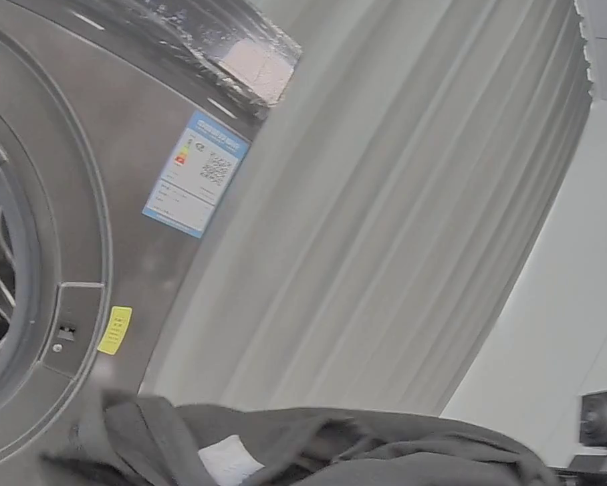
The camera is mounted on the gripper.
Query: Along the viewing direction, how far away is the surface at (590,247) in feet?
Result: Around 6.2 feet
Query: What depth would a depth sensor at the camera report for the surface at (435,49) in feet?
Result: Around 3.5 feet
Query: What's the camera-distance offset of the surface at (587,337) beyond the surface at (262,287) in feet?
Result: Around 2.4 feet
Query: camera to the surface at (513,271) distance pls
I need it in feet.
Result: Around 6.7 feet
